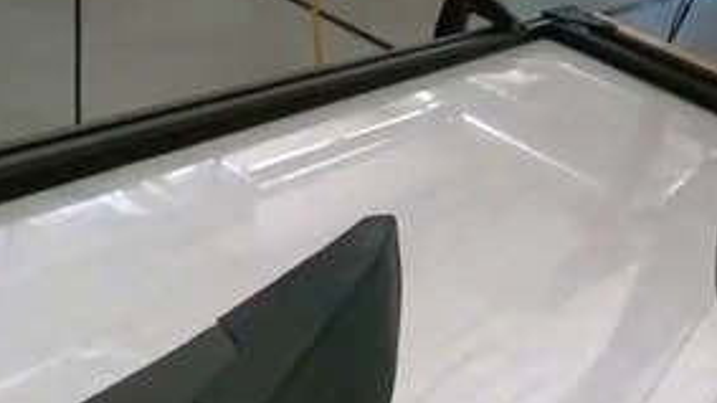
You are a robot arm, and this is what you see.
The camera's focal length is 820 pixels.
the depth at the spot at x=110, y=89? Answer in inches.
87.0 inches
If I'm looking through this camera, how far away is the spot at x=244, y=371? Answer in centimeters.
6.9 centimeters
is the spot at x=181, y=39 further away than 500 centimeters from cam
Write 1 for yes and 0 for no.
0
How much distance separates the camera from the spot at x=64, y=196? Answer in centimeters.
41.8 centimeters
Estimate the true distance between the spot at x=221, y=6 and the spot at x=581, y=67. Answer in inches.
91.7 inches
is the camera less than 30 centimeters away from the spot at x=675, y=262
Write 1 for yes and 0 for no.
0
